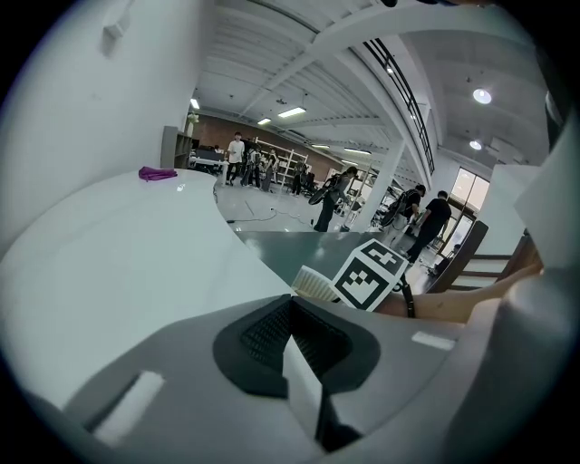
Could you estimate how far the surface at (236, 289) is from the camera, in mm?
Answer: Looks like 179 mm.
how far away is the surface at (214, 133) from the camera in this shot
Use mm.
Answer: Estimated at 4371 mm.
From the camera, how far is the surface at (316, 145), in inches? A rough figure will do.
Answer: Around 193 in.
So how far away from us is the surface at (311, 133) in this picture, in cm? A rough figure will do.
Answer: Roughly 464 cm.
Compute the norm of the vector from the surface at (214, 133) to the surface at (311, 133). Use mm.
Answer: I get 3825 mm.
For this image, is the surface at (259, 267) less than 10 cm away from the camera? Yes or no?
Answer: no
